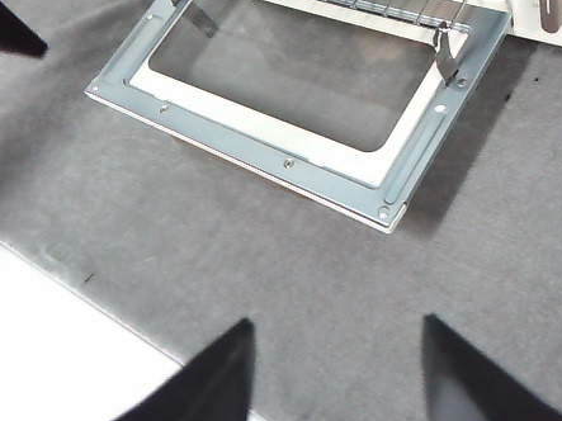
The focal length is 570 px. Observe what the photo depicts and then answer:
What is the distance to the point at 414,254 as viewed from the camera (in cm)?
35.5

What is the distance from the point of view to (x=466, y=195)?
35.5cm

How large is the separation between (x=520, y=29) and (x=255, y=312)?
0.249 meters

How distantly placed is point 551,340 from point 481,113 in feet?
0.507

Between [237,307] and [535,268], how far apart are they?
7.55 inches

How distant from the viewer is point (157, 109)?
43.9cm

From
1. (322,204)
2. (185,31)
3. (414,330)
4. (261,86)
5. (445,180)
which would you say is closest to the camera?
(414,330)

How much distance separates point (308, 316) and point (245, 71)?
218mm

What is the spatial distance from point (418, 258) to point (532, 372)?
9.2 centimetres

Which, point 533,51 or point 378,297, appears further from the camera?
point 533,51

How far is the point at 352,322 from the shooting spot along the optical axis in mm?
353

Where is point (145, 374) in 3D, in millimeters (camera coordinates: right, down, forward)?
(-90, 110, 397)

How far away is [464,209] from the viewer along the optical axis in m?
0.352

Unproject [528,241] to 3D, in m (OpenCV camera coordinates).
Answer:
(0.146, 0.019, 0.328)

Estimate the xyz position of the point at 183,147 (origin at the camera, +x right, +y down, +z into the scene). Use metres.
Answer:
(-0.078, -0.051, 0.469)

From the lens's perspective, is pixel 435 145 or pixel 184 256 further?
pixel 184 256

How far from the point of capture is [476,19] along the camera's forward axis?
1.189 feet

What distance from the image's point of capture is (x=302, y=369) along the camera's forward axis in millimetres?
354

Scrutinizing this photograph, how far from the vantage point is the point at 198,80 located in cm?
49.2

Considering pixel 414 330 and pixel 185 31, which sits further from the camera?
pixel 185 31

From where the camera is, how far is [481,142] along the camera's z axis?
36.5 cm

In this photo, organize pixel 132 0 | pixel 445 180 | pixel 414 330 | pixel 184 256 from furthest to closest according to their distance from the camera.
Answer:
1. pixel 132 0
2. pixel 184 256
3. pixel 445 180
4. pixel 414 330

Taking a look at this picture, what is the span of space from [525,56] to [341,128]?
136 millimetres
